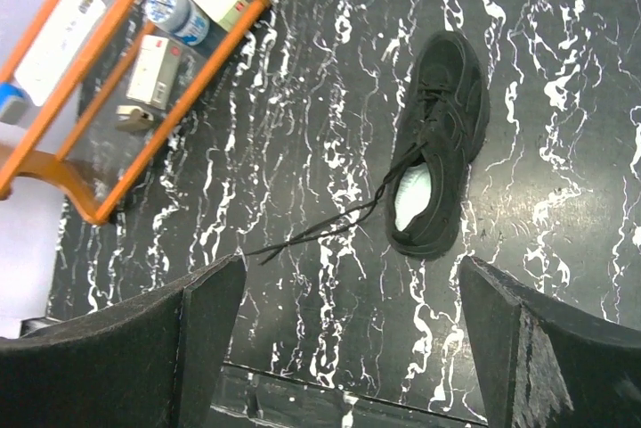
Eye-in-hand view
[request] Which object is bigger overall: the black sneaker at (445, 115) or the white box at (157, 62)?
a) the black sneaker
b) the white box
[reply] a)
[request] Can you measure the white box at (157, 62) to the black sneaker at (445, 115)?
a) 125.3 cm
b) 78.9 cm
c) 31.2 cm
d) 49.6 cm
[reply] d)
